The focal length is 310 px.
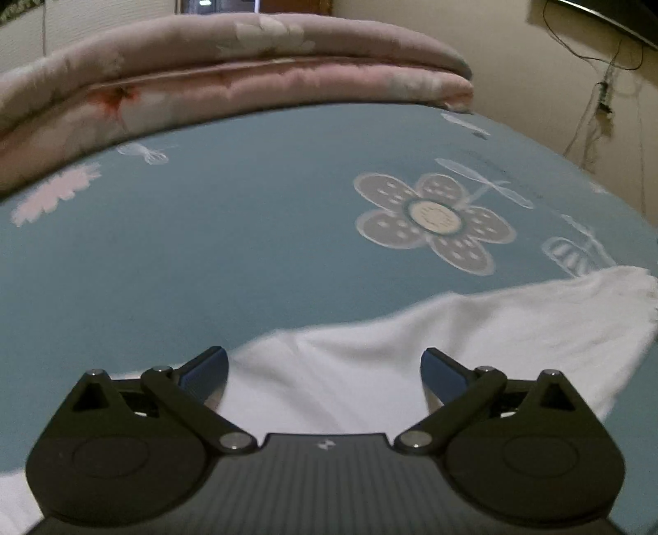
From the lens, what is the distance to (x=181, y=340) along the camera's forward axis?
0.163 metres

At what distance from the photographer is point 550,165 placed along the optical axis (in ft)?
1.714

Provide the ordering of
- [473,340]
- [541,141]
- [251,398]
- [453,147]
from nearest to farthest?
1. [251,398]
2. [473,340]
3. [453,147]
4. [541,141]

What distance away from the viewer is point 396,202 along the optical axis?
0.296 m

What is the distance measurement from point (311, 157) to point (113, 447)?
1.170 ft

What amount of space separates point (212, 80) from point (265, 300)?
427mm

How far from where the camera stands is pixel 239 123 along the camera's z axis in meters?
0.431

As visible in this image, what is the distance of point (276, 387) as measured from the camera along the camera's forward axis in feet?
0.422

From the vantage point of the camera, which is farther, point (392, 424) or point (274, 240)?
point (274, 240)

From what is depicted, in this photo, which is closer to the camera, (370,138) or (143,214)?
(143,214)

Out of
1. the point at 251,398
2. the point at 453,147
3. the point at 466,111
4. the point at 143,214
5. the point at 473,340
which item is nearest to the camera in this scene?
the point at 251,398

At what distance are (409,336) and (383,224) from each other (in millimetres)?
130

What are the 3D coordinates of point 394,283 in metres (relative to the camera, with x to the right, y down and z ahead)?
(0.049, 0.004, 0.214)

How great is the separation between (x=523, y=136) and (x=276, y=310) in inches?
35.70

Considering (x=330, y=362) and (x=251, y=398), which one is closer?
(x=251, y=398)

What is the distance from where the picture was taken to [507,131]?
689 millimetres

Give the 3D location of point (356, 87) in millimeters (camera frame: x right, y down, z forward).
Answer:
(64, -396, 545)

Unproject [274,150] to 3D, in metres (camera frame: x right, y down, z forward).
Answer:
(-0.064, -0.160, 0.359)

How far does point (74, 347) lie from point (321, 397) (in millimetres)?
160

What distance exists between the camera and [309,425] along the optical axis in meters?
0.122

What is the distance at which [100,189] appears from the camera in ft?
0.898

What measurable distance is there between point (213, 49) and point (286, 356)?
0.501 m

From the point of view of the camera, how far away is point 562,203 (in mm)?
368
